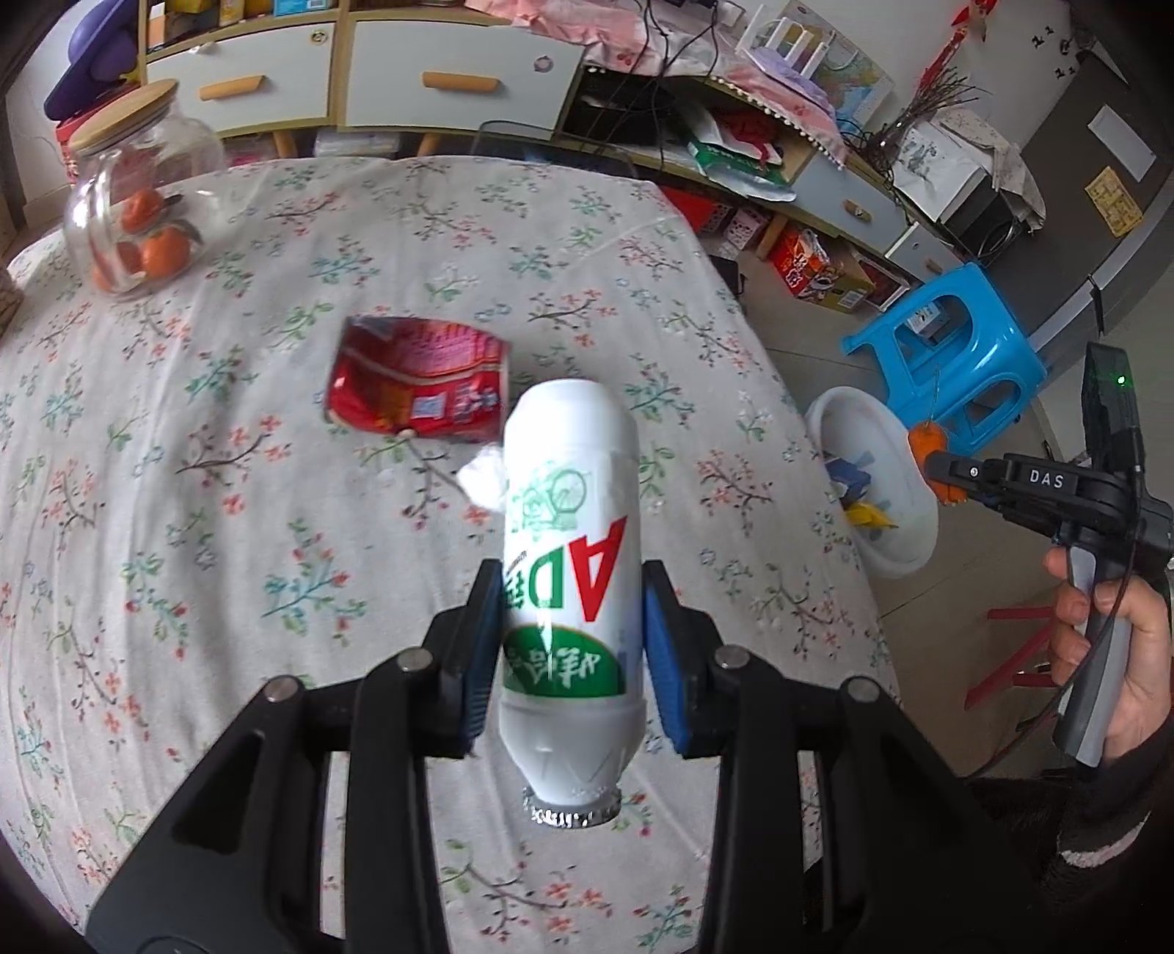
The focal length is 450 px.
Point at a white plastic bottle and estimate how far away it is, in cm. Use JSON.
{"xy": [572, 674], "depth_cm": 9.2}
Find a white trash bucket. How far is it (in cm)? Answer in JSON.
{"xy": [850, 425], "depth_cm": 40.8}
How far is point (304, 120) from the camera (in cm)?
49.0
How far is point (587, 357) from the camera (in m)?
0.26
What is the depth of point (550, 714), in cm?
8.9
